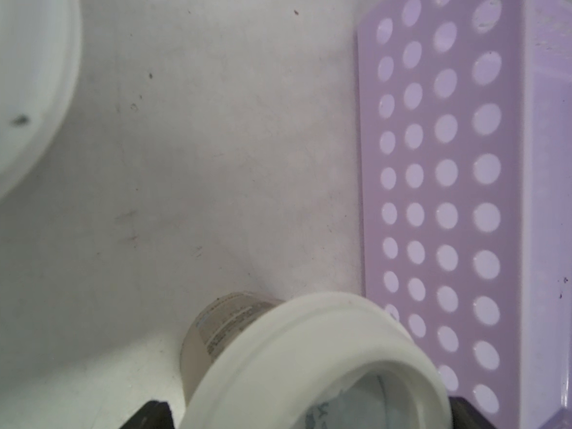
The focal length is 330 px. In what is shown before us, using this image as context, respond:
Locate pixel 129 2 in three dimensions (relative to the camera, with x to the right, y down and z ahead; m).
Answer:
(-0.052, -0.066, 0.112)

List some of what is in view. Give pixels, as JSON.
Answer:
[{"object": "white-lidded yogurt cup", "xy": [314, 388]}]

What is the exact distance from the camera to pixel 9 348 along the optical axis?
10.0 cm

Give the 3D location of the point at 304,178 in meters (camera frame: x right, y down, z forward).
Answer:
(0.009, -0.015, 0.147)

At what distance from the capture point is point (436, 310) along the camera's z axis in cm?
12.3

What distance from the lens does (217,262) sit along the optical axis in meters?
0.129

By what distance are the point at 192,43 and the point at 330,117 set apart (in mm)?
64

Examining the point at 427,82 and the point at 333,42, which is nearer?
the point at 427,82

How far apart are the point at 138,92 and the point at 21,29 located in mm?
33

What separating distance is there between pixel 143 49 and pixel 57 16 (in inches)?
0.96

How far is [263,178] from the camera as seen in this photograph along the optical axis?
0.138m

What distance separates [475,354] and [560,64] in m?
0.234

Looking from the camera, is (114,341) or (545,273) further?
(545,273)

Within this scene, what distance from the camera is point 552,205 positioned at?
10.16 inches

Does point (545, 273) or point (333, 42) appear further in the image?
point (545, 273)

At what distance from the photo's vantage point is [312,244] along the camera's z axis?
15.0 centimetres

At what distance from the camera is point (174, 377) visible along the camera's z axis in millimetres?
123

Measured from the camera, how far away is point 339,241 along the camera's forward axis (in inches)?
6.19
